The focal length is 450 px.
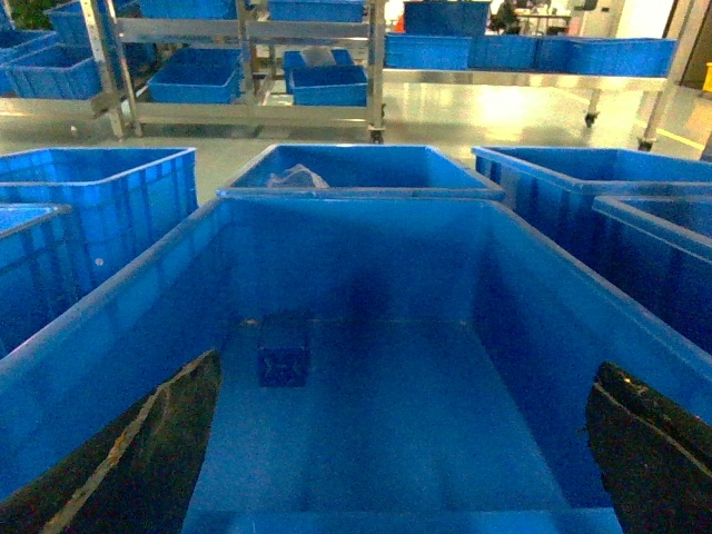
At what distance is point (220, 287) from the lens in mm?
479

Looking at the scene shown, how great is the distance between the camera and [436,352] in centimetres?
49.9

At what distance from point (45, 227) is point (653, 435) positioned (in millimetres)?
505

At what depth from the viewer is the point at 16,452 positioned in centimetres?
18.7

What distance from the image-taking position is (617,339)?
0.262 m

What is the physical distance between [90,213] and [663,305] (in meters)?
0.664

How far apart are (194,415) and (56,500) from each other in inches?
1.16

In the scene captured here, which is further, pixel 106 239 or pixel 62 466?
pixel 106 239

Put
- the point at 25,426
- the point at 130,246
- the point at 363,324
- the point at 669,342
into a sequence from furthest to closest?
the point at 130,246 > the point at 363,324 > the point at 669,342 > the point at 25,426

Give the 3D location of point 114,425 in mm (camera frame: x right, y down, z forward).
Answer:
(-43, 25, 75)

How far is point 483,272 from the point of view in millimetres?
504

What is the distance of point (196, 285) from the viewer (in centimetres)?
40.5

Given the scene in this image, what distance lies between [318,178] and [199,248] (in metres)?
0.372

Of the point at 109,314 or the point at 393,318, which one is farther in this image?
the point at 393,318

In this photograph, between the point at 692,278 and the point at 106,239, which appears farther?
the point at 106,239

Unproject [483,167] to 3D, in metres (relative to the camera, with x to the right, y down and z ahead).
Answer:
(0.240, -0.226, 0.917)

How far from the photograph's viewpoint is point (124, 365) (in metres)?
0.275

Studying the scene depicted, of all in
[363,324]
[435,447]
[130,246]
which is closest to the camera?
[435,447]

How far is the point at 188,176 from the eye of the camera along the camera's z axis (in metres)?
0.913

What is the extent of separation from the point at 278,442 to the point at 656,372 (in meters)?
0.288

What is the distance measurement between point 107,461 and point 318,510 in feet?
0.964

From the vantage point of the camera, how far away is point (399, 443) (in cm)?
38.5

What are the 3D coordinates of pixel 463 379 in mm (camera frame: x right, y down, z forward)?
(99, 105, 457)
